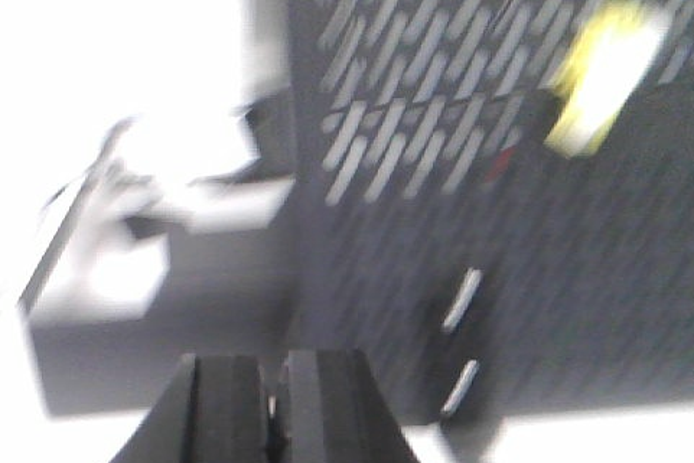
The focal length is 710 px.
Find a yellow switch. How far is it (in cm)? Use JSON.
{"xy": [603, 72], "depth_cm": 27.9}
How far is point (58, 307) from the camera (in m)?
0.343
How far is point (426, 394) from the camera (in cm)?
32.9
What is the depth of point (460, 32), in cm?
27.0
